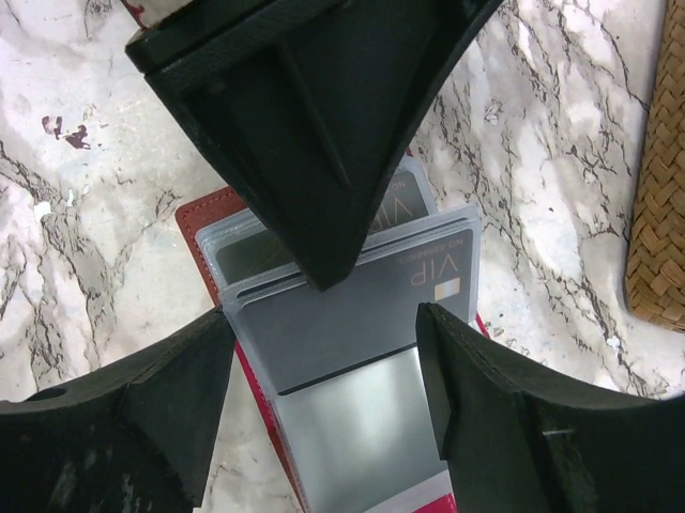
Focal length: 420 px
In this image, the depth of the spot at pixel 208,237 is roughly 16.5 cm.
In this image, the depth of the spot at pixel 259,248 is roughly 15.8 cm.
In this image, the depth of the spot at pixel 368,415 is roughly 16.5 cm.
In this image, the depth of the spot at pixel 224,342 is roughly 13.3 cm.
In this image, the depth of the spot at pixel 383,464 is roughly 16.7 cm.
